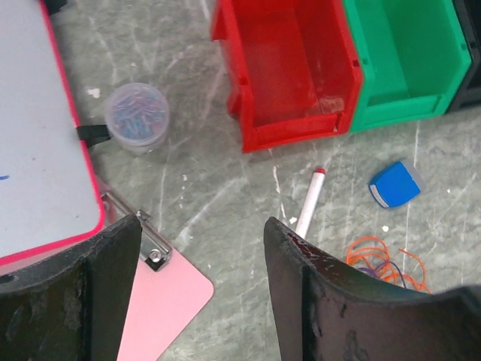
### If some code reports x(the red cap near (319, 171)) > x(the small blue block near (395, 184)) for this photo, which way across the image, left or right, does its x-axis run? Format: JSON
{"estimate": "left"}

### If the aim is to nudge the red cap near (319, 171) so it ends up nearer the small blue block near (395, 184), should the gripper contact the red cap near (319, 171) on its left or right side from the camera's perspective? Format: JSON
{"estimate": "left"}

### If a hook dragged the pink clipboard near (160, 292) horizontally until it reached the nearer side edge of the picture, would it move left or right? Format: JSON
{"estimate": "left"}

